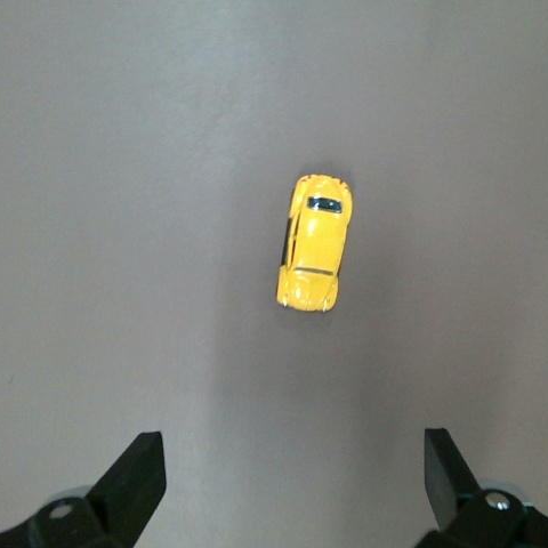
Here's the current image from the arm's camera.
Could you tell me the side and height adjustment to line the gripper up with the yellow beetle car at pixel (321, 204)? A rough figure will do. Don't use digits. right by nine millimetres and up by ninety-two millimetres
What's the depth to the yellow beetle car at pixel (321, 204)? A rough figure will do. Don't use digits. three hundred twenty-seven millimetres
